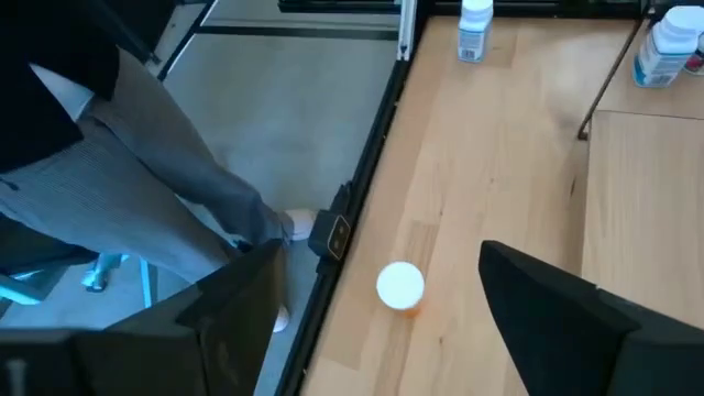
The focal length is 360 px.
[request] Seen from the camera, which is farther off, the white cap at pixel (399, 281) or the bottle at pixel (468, 51)?
[reply] The bottle
[request] Am I right that the white cap at pixel (399, 281) is wider than 4 inches? Yes or no?
[reply] No
[request] The white cap at pixel (399, 281) to the bottle at pixel (468, 51), how far?
[reply] 14.4 inches
